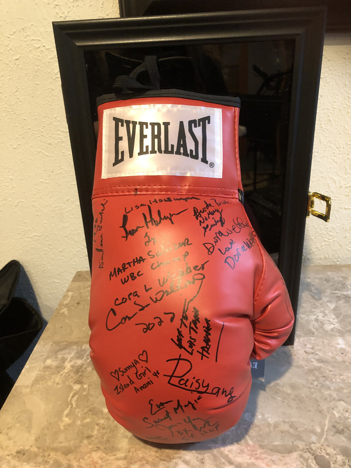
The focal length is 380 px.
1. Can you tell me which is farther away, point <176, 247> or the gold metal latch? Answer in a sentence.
The gold metal latch sits farther back.
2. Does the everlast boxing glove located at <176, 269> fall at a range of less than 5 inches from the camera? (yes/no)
No
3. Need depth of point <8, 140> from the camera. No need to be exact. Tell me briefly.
Estimated at 19 inches.
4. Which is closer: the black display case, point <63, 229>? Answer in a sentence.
It's the black display case.
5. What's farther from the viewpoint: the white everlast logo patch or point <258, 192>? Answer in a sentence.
I think point <258, 192>.
